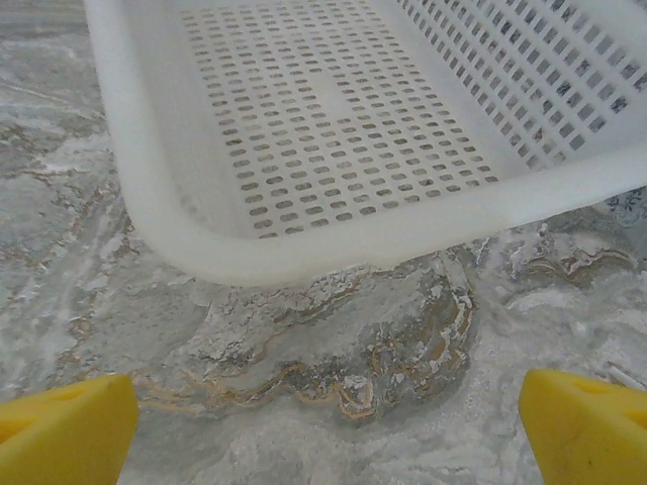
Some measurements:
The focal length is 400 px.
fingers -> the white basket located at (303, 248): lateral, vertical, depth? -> In the end effector's own frame, reaching the white basket located at (303, 248) takes a move of 0.007 m left, 0.023 m up and 0.031 m forward.
